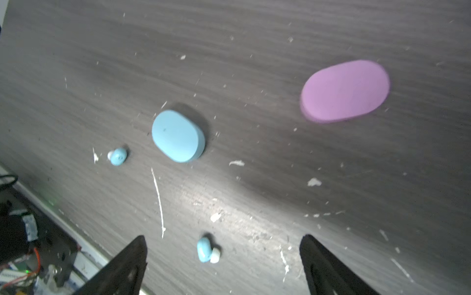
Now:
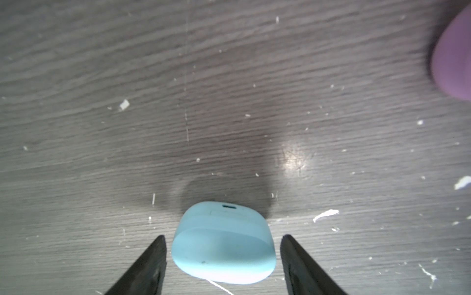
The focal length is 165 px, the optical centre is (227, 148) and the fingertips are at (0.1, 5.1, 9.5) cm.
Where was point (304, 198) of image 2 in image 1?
[230, 144]
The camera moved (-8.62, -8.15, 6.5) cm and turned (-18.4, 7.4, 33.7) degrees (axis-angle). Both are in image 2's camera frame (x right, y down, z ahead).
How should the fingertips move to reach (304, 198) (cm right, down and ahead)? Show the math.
Same point in image 1: (230, 144)
Lens distortion: small
With the camera's turn undone = (230, 144) rotated by (18.4, -7.4, -33.7) degrees = (190, 97)
Disparity in x = 190 - 304 = -114 px
Pixels from centre = 190 - 227 = -37 px
Depth = (focal length · move right - pixels from centre · move ahead) / disparity = (165 · (-8.62) - (-37) · 6.5) / (-114) = (-1422.3 - (-240.5)) / (-114) = -1181.8 / (-114) = 10.4 cm
Right of the camera ≈ 4.9 cm
Down from the camera ≈ 2.9 cm
From the fingertips = (right, down, depth) - fingertips = (4.9, 2.9, 10.4) - (0.1, 5.1, 9.5) = (4.8, -2.2, 0.9) cm
Between the fingers? no
